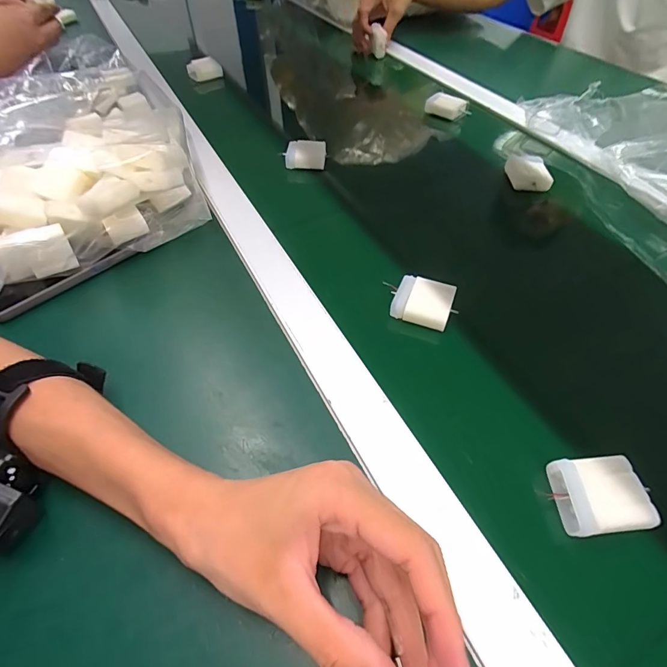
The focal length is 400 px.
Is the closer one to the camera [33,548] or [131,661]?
[131,661]

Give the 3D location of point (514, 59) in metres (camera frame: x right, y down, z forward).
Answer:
(0.398, -0.604, 0.883)

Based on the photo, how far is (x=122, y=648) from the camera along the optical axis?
21.1 cm

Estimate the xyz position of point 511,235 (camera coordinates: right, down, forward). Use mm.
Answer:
(493, -271, 1110)

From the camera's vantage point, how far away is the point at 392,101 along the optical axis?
2.975 ft

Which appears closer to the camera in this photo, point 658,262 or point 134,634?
point 134,634

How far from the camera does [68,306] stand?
37.6cm

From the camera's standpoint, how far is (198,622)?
21.8cm

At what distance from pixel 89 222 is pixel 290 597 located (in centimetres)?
35.0

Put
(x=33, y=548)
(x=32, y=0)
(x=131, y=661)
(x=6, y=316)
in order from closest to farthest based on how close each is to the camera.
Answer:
1. (x=131, y=661)
2. (x=33, y=548)
3. (x=6, y=316)
4. (x=32, y=0)

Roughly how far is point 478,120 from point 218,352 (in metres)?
0.986

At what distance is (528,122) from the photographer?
556 millimetres

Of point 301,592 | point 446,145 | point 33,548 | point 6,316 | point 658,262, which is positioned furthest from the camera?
point 446,145

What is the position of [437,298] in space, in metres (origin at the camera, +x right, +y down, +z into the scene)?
(0.090, -0.030, 0.345)

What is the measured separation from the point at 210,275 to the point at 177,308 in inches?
1.92

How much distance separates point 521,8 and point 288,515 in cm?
111.7

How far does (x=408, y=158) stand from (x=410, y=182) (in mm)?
67

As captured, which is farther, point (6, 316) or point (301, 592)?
point (6, 316)

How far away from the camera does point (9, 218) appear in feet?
1.205

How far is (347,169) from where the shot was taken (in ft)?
3.664

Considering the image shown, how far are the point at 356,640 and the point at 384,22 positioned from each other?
907mm

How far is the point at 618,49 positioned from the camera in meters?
0.759

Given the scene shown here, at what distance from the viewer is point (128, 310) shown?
40.0cm
